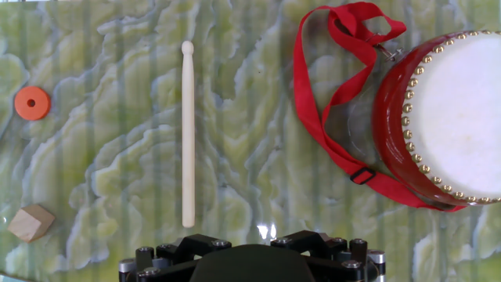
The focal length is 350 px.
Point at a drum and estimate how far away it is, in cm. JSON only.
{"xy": [437, 109], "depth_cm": 33.6}
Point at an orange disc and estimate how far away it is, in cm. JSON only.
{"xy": [32, 100], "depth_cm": 44.0}
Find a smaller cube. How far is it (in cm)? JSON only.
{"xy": [32, 222], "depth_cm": 41.3}
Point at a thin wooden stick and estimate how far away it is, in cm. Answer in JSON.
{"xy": [186, 47], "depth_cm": 43.4}
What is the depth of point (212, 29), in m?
0.444
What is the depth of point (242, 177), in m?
0.448
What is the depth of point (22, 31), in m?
0.439
